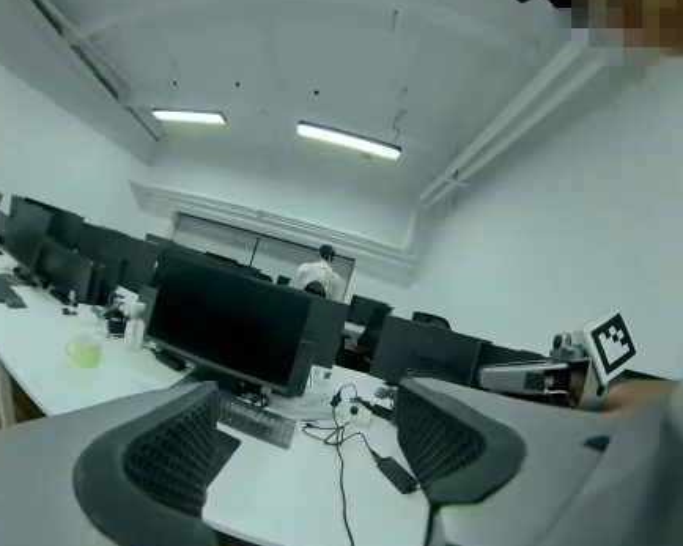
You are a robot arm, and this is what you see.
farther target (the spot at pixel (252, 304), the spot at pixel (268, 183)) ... The spot at pixel (268, 183)
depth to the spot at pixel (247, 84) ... 2.36 metres
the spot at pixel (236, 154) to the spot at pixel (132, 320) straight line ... 3.80 metres
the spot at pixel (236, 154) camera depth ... 3.60 metres
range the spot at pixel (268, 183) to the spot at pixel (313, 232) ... 1.18 metres
